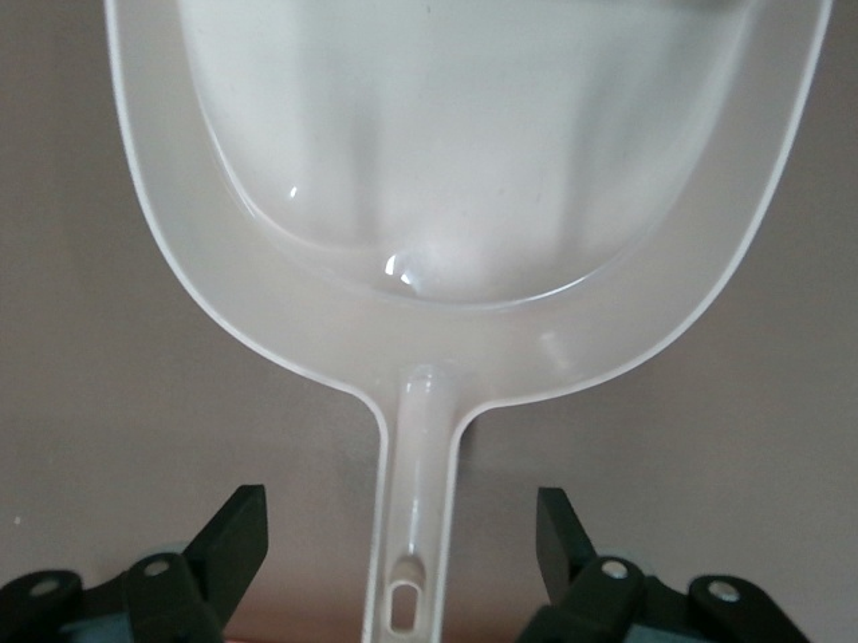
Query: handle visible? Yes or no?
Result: yes
